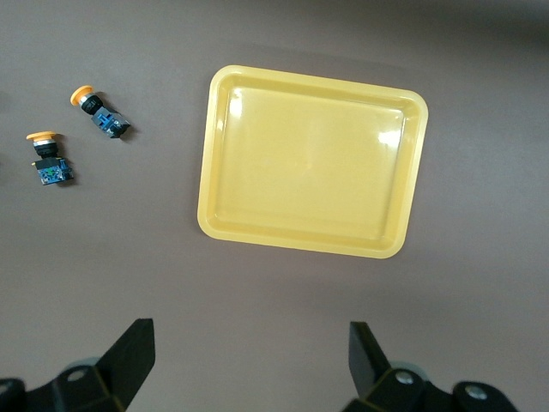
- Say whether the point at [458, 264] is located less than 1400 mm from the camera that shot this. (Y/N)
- Y
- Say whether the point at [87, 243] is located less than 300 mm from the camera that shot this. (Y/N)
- N
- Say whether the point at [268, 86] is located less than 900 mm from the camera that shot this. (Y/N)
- Y
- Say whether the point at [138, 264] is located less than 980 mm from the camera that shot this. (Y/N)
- Y
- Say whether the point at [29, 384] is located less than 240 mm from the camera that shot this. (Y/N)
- N
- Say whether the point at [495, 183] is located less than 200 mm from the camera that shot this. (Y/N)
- N
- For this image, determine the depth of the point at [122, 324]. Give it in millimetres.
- Close to 573 mm.
